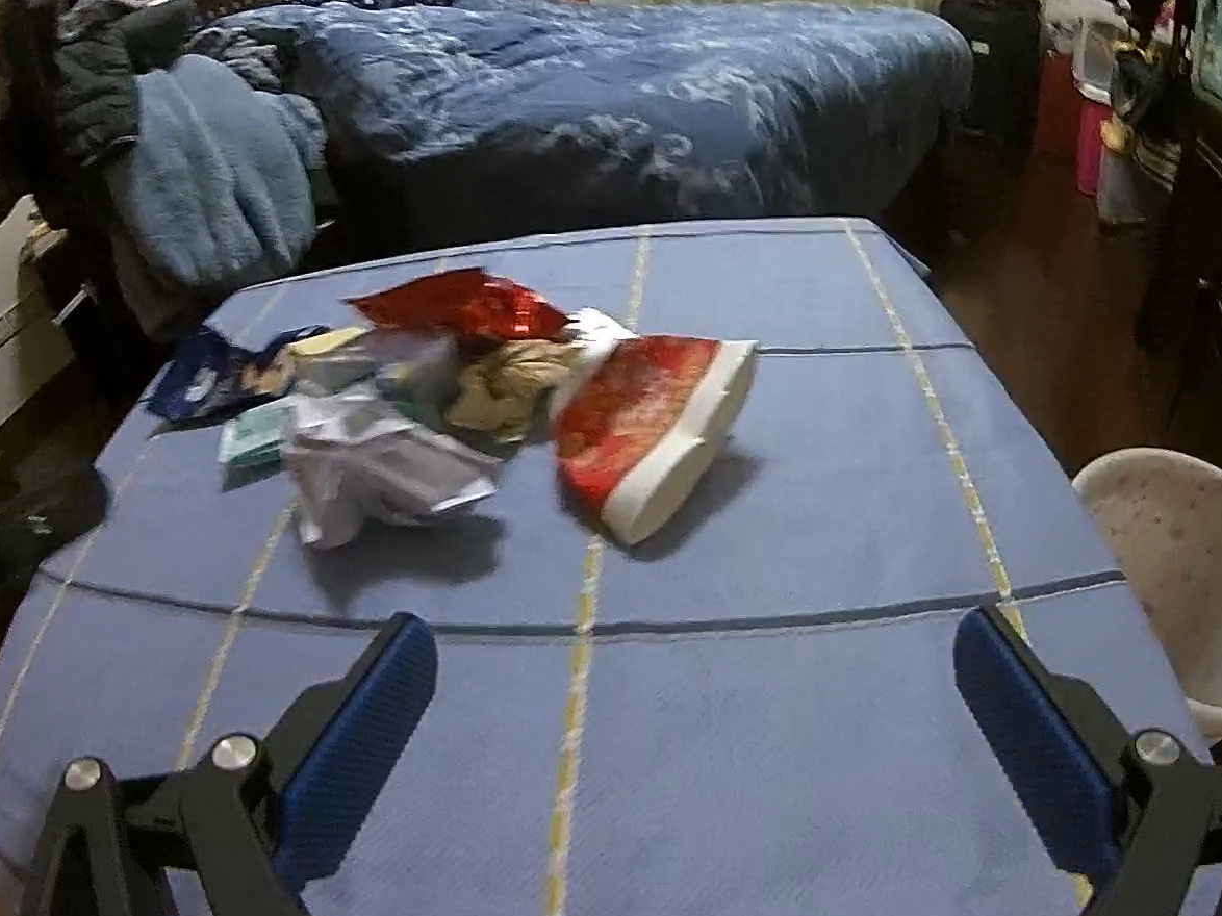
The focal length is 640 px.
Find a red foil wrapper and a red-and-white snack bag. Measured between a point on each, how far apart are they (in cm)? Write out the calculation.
Red foil wrapper: pixel (458, 308), depth ≈ 28.1 cm
Red-and-white snack bag: pixel (655, 416), depth ≈ 26.2 cm
Gap in the image plane ≈ 10.8 cm
Depth gap = 28.1 − 26.2 = 1.9 cm
Total distance = √(gap in the image plane² + depth gap²) = √(10.8² + 1.9²) = 11.0 cm
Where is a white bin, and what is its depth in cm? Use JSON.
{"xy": [1207, 573], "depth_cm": 38.3}
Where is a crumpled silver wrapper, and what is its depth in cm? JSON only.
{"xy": [384, 476], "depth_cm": 22.8}
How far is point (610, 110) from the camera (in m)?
0.608
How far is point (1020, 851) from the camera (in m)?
0.143
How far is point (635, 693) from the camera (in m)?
0.196
